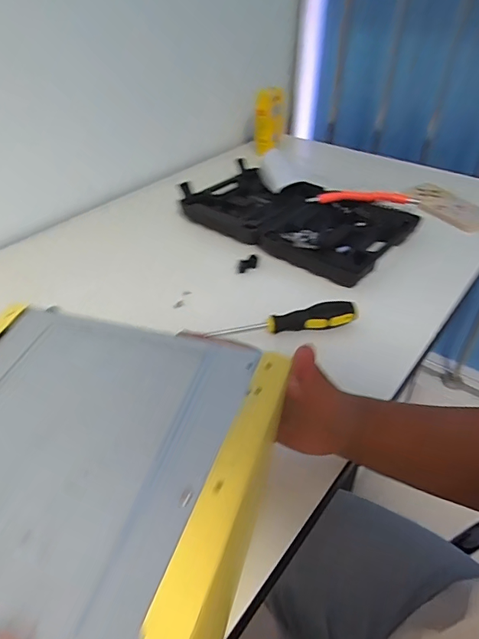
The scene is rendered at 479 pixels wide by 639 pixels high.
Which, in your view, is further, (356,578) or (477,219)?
(477,219)

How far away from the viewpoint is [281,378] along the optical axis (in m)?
0.255

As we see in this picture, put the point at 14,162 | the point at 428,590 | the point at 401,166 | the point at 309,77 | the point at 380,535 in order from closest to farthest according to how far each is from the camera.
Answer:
the point at 428,590
the point at 380,535
the point at 401,166
the point at 14,162
the point at 309,77

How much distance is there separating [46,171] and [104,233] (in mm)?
781

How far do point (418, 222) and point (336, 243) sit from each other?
5.71 inches

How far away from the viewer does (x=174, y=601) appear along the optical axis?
0.167 metres

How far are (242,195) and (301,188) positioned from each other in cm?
11.1

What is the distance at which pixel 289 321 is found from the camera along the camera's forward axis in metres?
0.519

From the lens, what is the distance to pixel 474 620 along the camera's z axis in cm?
23.8

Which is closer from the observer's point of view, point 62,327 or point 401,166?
point 62,327

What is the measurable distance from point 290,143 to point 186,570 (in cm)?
111.5

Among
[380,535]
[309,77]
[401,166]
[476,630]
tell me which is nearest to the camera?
[476,630]

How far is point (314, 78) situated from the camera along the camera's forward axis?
155.9cm

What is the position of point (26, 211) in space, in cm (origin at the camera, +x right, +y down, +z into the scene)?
(-68.0, -34.3, 138.8)

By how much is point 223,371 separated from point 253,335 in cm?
27.4

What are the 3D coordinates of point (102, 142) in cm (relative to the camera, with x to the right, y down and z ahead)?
(-41.3, -53.1, 130.9)

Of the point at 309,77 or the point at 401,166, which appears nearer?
the point at 401,166

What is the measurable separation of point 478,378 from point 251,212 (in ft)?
3.276

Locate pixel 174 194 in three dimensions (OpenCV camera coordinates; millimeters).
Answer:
(-113, -216, 753)

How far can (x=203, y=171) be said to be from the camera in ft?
3.123

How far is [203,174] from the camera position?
0.943 metres

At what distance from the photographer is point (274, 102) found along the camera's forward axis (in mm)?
974

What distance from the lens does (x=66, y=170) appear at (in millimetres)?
1353
